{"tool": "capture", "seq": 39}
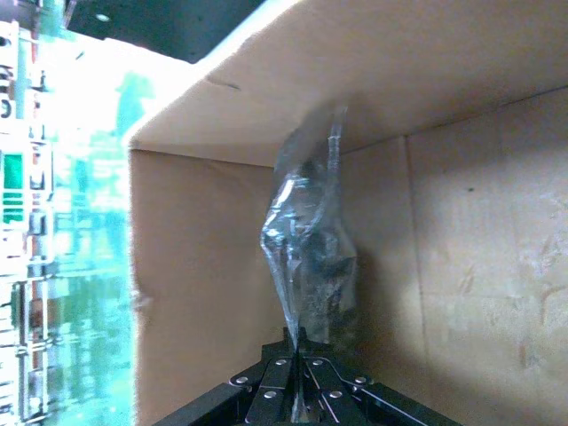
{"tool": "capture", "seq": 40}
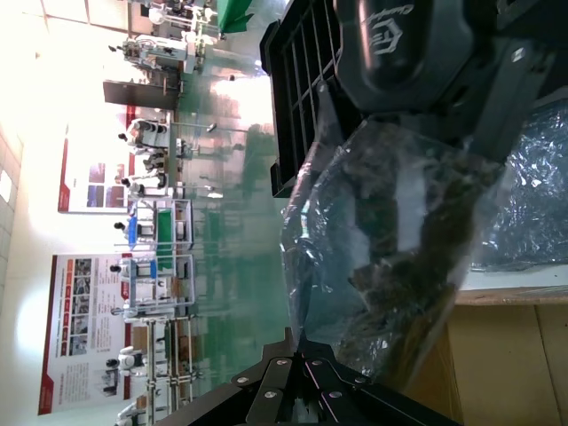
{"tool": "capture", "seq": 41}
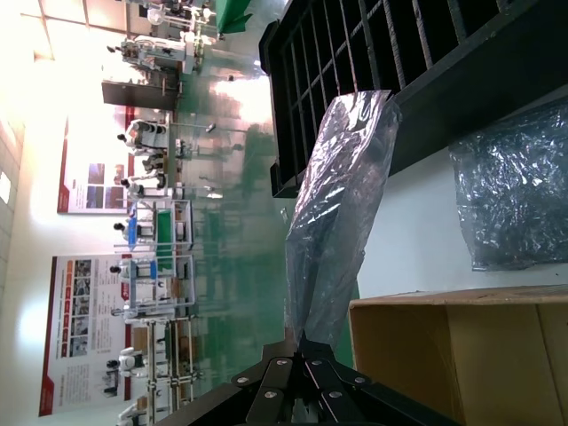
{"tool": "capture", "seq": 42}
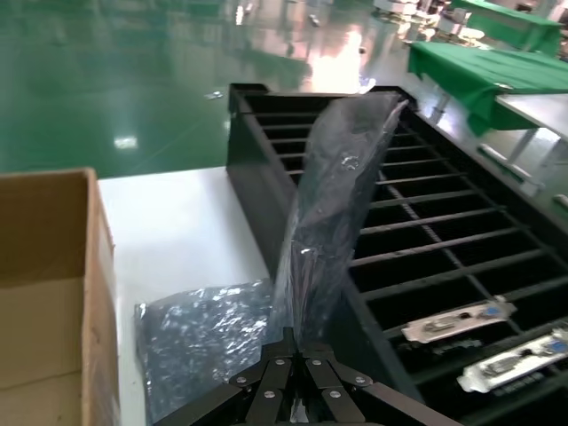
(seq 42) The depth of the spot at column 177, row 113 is 251.9cm.
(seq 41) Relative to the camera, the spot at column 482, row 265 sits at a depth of 41.1cm.
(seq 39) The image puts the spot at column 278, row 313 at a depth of 30.5cm.
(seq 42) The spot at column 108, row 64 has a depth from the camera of 287.8cm.
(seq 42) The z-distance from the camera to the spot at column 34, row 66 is 261.5cm.
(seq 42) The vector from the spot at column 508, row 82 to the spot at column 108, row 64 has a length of 287.6cm.
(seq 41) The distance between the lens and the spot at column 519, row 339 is 38.0cm.
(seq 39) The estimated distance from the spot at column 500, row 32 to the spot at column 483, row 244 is 12.5cm.
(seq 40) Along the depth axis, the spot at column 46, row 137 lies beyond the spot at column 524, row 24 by 644.5cm.
